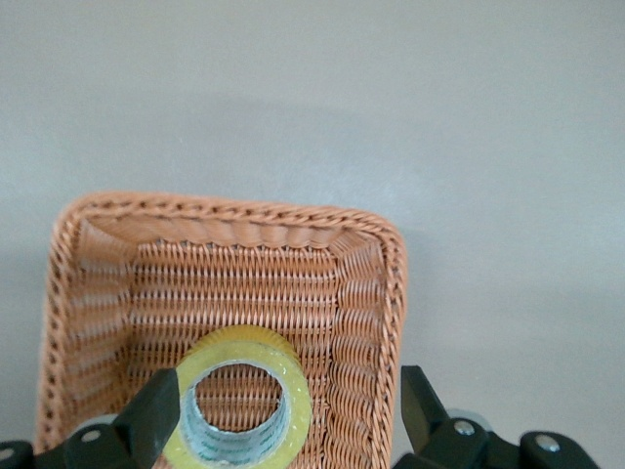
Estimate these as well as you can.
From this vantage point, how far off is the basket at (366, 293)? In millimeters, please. Around 301 mm.
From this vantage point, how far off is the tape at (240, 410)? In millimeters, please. The camera is 324 mm from the tape at (240, 410).
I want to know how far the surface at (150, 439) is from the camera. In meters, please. Looks like 0.123 m.
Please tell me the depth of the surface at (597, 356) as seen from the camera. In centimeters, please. Maybe 37.2 cm.
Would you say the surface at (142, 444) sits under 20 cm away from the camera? Yes
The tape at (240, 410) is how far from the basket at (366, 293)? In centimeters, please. The distance is about 15.0 cm.
